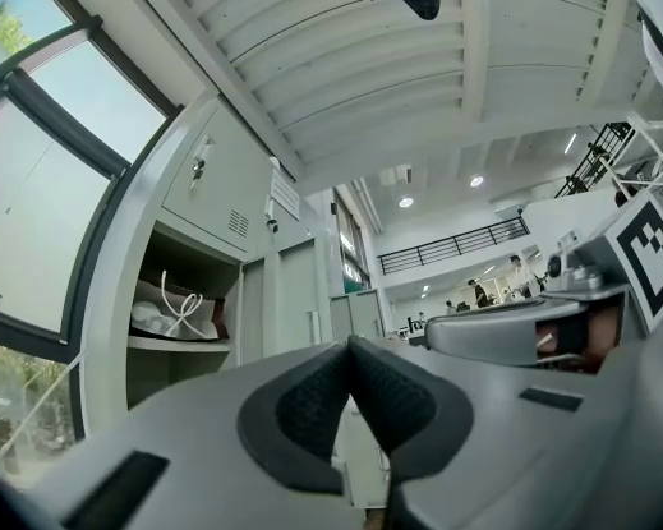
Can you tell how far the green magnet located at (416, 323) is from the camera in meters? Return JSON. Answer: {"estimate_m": null}
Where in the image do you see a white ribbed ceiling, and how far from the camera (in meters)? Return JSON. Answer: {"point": [363, 72], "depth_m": 1.05}
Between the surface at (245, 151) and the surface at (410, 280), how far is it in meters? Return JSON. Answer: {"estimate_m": 6.65}
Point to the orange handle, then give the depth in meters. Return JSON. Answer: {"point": null, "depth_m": null}
